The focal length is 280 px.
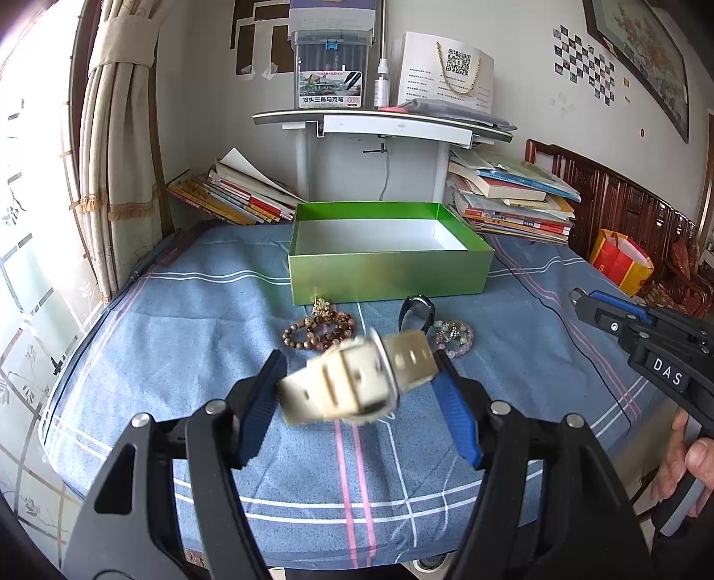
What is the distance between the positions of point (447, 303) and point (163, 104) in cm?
67.2

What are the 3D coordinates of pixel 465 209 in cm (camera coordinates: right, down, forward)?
(24.6, -16.7, 57.4)

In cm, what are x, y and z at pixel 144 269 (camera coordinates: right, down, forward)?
(-39.8, -2.6, 40.3)

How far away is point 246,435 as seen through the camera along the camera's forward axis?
0.220ft

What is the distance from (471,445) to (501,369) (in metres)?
0.246

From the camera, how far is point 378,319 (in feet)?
1.098

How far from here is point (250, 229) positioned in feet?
1.729

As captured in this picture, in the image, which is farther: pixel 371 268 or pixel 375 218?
pixel 375 218

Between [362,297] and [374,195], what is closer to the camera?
[362,297]

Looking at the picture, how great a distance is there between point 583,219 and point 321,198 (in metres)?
1.010

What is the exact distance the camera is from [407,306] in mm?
339

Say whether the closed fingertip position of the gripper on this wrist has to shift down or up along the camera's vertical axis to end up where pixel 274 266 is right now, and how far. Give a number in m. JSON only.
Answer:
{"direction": "up", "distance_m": 0.062}

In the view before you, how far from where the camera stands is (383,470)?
18.0cm

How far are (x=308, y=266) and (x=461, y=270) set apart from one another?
0.661ft

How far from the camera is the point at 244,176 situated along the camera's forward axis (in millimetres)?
491

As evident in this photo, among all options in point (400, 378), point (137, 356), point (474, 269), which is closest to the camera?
point (400, 378)

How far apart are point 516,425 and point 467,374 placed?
221 millimetres

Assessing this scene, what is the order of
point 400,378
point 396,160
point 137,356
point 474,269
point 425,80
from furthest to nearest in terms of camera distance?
point 396,160 > point 425,80 > point 474,269 > point 137,356 > point 400,378

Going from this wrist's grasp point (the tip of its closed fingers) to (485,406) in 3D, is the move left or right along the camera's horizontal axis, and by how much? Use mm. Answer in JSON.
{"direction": "right", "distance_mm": 41}

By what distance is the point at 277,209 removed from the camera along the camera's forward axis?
0.556 m

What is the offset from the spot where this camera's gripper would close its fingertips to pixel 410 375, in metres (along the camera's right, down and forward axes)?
(0.019, -0.002, -0.039)

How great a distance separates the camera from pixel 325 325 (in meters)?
0.323

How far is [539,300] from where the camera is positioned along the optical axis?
373 millimetres

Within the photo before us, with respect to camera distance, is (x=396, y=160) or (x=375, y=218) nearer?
(x=375, y=218)

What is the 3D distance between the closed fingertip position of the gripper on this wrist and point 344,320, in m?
0.193

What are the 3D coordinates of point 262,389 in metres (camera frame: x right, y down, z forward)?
(-0.033, 0.037, 0.086)

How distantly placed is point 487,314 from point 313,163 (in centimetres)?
54.9
